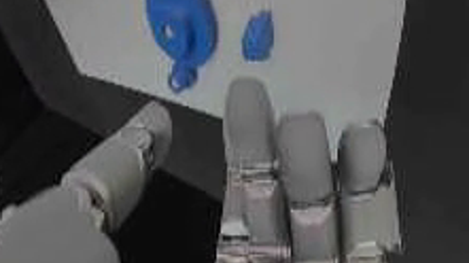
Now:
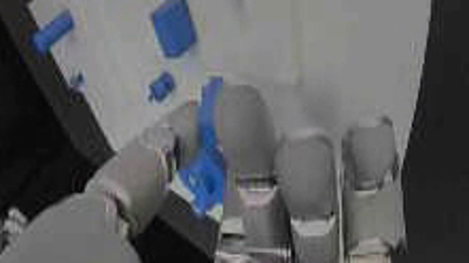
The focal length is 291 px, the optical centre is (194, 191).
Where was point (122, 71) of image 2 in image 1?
out of view
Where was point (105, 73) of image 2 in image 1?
out of view
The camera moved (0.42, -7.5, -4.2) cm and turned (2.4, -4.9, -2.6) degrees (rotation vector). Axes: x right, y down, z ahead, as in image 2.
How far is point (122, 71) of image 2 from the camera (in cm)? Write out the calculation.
In image 1: out of view, so can't triangulate
Estimated depth ≈ 24.9 cm
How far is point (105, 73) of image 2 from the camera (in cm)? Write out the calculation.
In image 1: out of view, so can't triangulate
Estimated depth ≈ 25.4 cm
